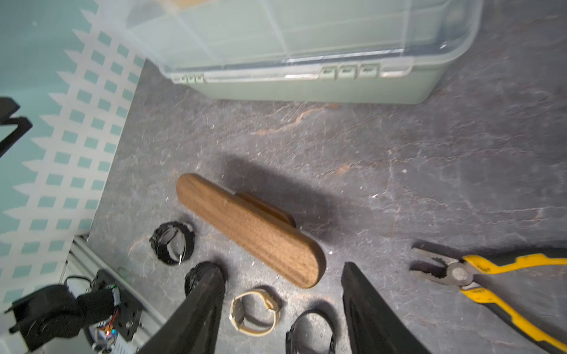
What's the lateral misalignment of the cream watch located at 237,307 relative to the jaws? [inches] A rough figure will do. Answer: 3 in to the left
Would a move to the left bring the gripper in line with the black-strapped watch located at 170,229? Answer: Yep
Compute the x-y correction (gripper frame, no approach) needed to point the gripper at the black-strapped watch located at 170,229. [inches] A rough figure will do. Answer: 9 in to the left, 7 in down
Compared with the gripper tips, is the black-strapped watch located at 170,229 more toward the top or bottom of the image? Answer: Top
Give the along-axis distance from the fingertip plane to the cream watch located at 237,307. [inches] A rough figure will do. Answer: 5 in
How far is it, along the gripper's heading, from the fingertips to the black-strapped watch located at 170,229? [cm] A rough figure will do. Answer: 24 cm
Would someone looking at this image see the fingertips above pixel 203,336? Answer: Yep
